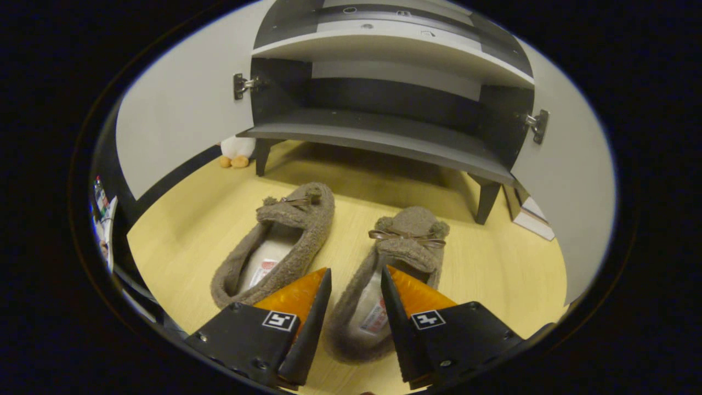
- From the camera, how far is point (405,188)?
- About 13.1 inches.
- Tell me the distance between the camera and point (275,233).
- Close to 7.6 inches.
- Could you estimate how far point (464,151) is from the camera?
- Roughly 8.8 inches from the viewpoint.
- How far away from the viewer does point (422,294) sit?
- It's about 3.7 inches away.
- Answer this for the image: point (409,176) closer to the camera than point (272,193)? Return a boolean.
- False
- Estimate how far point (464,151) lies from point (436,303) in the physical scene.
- Roughly 9.8 inches in a straight line.
